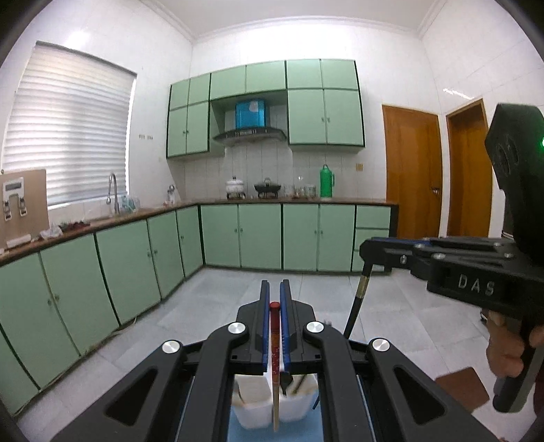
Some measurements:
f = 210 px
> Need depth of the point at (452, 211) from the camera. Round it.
The depth is 7ft.
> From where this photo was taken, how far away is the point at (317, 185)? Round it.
Approximately 8ft.
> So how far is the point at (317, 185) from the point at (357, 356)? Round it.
About 8ft apart.
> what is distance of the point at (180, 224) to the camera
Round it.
6ft.
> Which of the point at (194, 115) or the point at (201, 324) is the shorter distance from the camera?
Should be the point at (201, 324).
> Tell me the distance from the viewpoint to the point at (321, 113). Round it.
Somewhere near 6ft.
